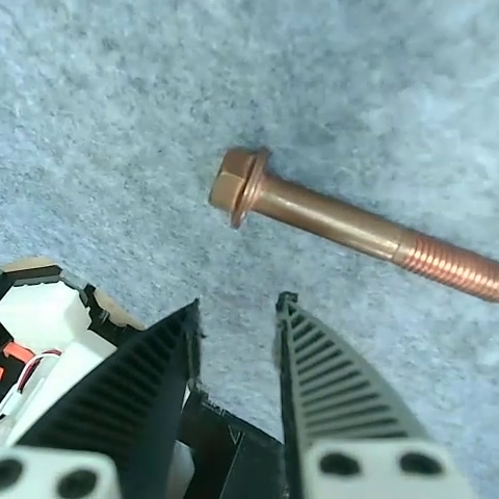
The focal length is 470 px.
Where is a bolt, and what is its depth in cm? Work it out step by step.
Location: (356, 222)
Edges: (216, 178), (485, 256)
Span in the image = sqrt((485 - 216)^2 + (256 - 178)^2) = 280 px
Physical span: about 6.9 cm
Distance from the camera = focal length * physical span / span in the image = 470 * 6.9 / 280 = 11.6 cm
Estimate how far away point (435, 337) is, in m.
0.141
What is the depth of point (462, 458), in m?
0.186
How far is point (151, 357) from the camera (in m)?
0.109
